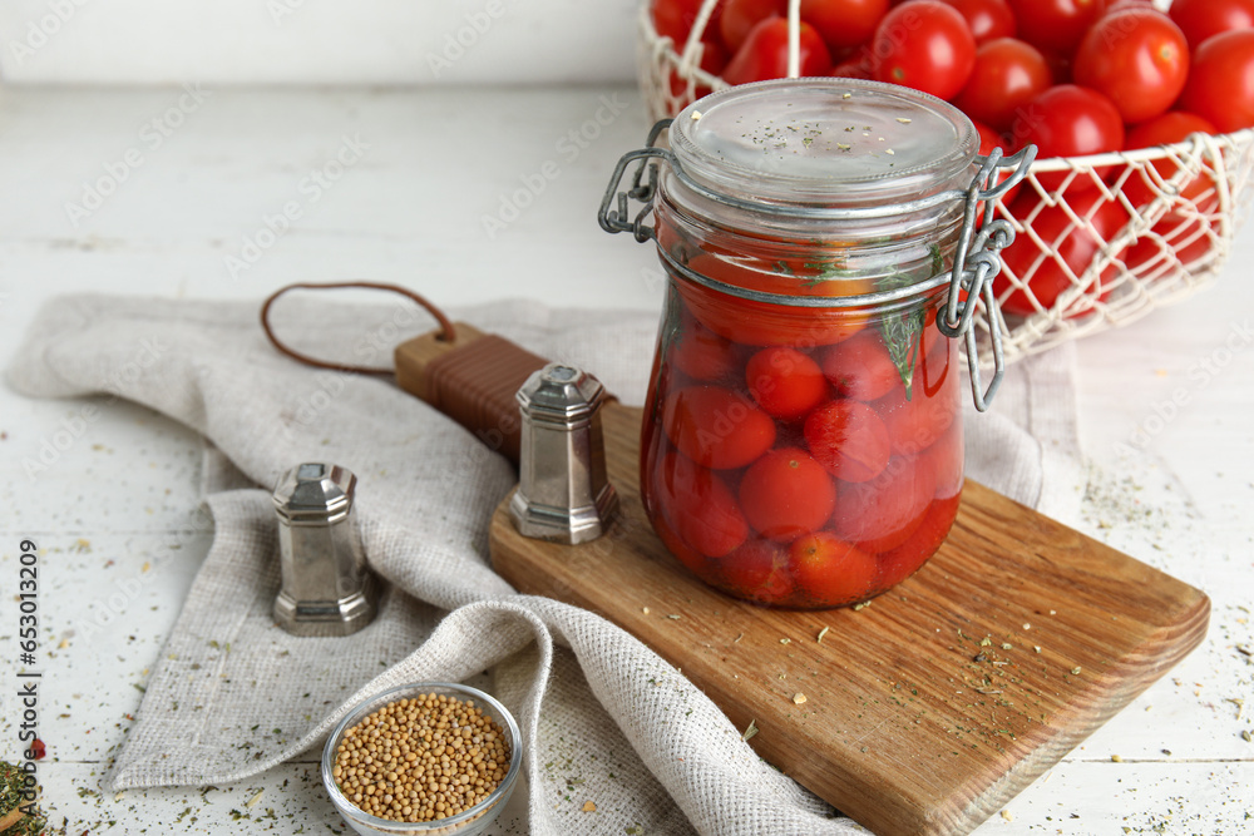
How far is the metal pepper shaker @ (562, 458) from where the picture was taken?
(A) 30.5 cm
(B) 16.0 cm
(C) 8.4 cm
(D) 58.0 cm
(D) 58.0 cm
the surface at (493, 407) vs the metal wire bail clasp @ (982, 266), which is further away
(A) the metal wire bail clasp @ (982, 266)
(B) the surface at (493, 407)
(B) the surface at (493, 407)
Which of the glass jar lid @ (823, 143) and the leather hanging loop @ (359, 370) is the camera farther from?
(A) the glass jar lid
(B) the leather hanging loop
(B) the leather hanging loop
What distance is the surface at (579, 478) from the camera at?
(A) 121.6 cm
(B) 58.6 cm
(B) 58.6 cm
